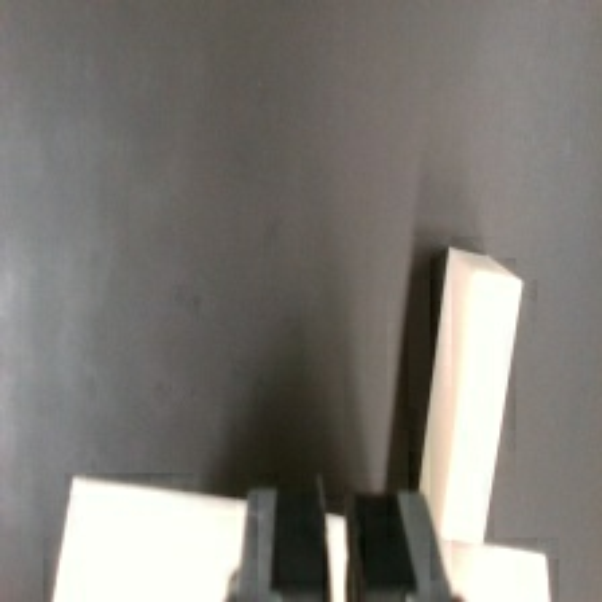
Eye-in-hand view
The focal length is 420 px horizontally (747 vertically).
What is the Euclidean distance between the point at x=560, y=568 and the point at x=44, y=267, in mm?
282 mm
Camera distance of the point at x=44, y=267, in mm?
195 mm
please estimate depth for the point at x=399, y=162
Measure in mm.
200 mm
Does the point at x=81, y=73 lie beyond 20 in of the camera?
no
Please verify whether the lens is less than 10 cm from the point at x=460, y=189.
no
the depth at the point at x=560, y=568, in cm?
23.8 cm
